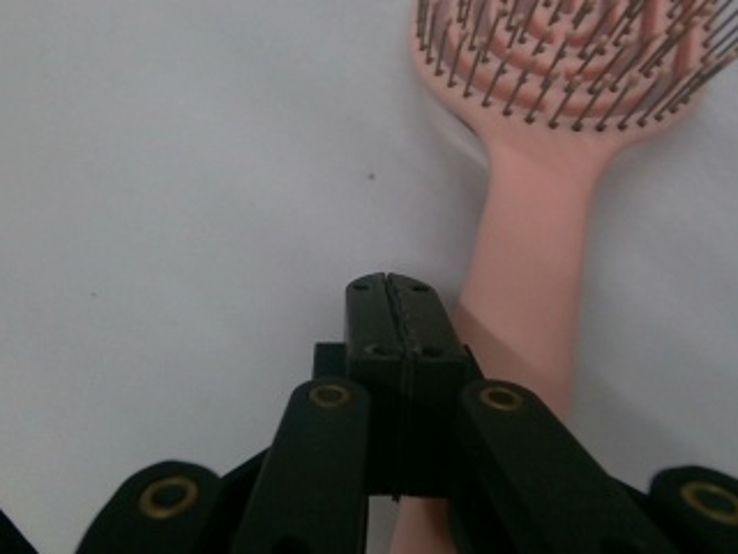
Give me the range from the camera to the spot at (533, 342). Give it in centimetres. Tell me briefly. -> I'd say 8.9 cm.
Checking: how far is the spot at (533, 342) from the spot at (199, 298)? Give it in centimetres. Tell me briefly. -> Estimated: 7.9 cm.
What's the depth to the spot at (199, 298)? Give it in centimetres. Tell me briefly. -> Maybe 12.2 cm.
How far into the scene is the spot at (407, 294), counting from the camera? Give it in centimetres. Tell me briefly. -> Roughly 9.1 cm.
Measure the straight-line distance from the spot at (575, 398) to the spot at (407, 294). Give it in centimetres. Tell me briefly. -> ~5.1 cm
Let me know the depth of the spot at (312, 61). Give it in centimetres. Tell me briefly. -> Depth: 13.3 cm.
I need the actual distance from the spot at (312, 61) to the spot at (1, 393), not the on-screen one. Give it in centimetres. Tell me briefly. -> It's about 11.8 cm.
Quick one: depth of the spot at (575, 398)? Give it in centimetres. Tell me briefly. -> Roughly 11.4 cm from the viewpoint.
